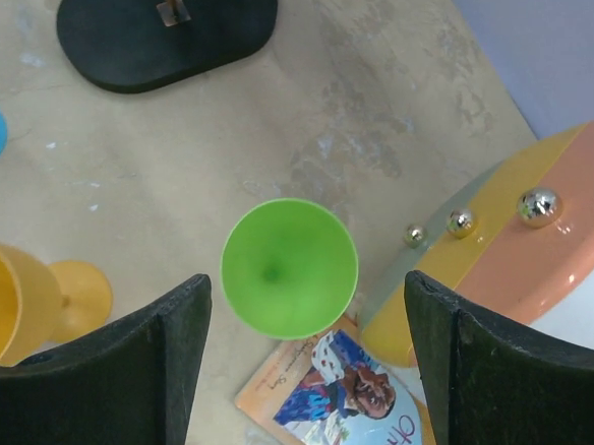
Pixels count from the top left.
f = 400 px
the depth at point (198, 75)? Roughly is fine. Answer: 17 in
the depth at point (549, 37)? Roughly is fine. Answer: 17 in
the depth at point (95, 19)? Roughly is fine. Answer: 15 in
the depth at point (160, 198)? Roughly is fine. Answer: 15 in
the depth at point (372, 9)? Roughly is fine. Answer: 18 in
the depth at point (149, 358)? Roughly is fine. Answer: 4 in
